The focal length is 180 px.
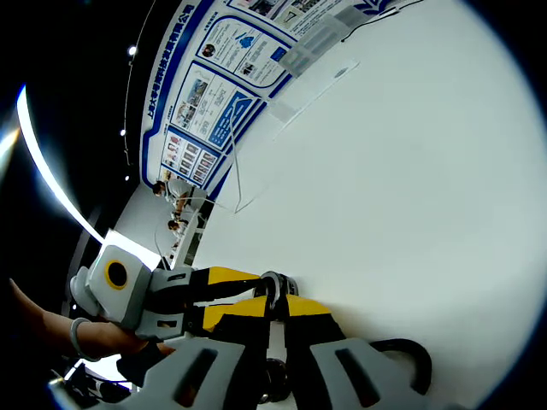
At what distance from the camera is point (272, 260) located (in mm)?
188

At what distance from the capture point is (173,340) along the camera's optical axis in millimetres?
104

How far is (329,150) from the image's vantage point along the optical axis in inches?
7.66

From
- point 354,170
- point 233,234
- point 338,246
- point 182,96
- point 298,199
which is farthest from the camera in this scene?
point 182,96

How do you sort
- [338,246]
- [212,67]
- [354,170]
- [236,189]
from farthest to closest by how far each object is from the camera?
[212,67]
[236,189]
[354,170]
[338,246]

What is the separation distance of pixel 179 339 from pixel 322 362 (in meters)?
0.123

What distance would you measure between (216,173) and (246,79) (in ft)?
6.014

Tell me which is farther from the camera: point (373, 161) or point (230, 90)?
point (230, 90)

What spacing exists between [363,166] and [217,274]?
0.513 ft

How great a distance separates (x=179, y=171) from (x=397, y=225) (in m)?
3.744

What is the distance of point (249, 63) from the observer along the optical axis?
1.497m

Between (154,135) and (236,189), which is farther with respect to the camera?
(154,135)

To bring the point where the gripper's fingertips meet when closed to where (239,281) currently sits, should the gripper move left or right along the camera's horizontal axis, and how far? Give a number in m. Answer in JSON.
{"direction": "left", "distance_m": 0.035}

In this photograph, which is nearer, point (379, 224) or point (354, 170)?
point (379, 224)

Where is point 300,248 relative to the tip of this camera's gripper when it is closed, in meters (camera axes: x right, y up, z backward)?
(0.017, 0.029, -0.033)

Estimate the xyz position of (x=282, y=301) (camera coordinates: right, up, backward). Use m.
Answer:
(0.004, -0.064, -0.118)

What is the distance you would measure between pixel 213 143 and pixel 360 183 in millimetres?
2841

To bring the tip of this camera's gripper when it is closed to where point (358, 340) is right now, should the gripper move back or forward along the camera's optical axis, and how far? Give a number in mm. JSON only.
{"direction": "back", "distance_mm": 71}

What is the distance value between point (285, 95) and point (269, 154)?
19.28 inches

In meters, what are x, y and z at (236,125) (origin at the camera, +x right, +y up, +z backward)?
(-0.559, 1.182, -2.267)

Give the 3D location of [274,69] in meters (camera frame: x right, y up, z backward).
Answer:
(-0.023, 1.562, -1.548)

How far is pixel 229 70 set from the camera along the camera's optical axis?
157.0 centimetres

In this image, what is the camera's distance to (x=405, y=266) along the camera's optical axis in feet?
0.247

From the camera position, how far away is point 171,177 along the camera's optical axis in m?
3.341

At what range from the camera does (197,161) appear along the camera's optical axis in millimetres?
2895

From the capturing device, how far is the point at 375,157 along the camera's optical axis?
12.9 cm

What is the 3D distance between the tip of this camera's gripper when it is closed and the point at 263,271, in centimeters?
6.7
